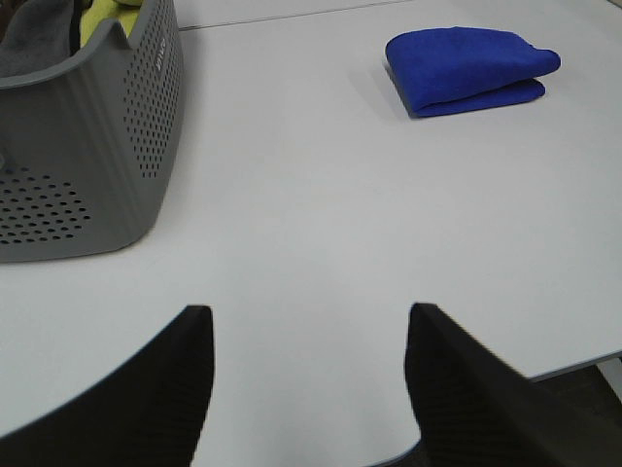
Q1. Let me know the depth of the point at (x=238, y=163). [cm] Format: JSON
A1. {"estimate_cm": 51.4}

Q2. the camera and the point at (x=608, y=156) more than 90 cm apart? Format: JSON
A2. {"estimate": false}

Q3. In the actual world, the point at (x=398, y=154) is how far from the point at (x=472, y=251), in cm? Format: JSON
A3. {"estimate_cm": 13.9}

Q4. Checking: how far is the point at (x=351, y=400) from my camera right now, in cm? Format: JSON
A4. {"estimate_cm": 35.5}

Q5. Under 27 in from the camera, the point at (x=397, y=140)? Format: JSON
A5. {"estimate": true}

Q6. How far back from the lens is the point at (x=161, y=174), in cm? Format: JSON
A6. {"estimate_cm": 47.3}

